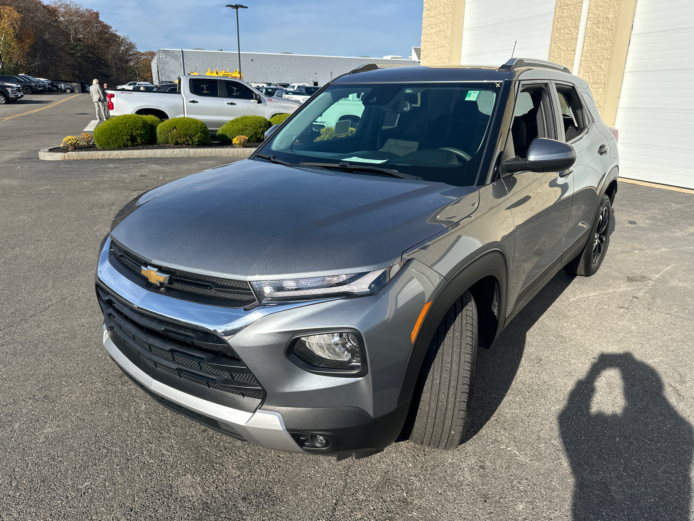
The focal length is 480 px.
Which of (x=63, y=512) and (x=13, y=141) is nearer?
(x=63, y=512)

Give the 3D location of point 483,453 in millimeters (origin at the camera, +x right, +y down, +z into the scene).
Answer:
(679, 962, 2389)

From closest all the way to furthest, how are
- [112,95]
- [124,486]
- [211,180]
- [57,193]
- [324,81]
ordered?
1. [124,486]
2. [211,180]
3. [57,193]
4. [112,95]
5. [324,81]

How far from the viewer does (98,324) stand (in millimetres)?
3604

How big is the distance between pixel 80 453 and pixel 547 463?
89.8 inches

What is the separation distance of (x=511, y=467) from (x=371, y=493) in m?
0.70

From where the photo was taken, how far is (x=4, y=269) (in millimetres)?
4648

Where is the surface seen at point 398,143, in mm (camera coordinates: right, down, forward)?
(314, -714, 2932)

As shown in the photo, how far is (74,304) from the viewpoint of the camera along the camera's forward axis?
12.9 ft

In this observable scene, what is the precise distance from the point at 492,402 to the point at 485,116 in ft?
5.41

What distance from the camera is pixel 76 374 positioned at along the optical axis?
3000 mm

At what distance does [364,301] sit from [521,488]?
123cm

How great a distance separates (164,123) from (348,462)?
39.4 feet

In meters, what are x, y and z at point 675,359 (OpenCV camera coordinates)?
(2.28, 0.68, 3.33)

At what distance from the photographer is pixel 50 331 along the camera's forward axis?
138 inches

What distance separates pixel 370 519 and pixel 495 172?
5.83ft

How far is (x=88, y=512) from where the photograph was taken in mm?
2025

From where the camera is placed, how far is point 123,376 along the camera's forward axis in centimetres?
299

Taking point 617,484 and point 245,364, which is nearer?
point 245,364

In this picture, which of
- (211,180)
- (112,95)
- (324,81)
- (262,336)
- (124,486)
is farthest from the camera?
(324,81)

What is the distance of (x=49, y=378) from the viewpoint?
2955 mm

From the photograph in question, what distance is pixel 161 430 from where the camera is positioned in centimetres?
252

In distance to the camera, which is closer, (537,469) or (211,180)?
(537,469)
